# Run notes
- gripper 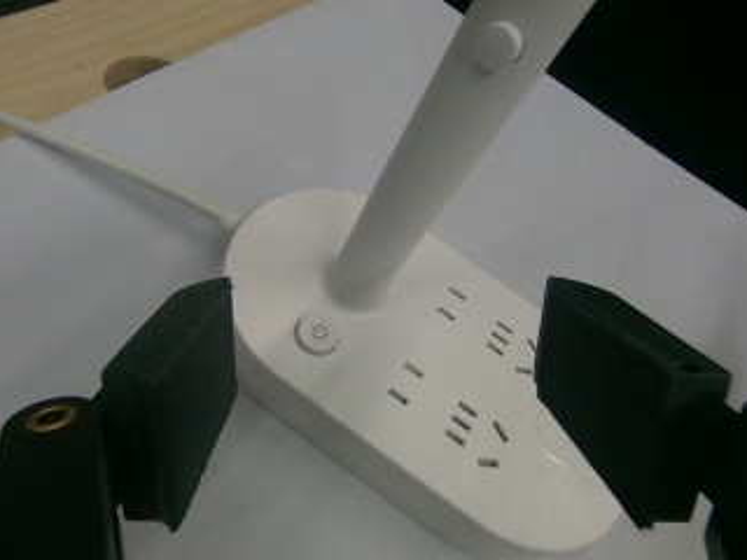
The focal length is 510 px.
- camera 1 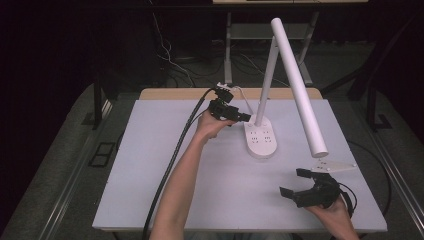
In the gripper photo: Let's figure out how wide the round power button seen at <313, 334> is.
About 1.5 cm.
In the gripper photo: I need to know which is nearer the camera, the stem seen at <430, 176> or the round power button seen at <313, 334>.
The stem.
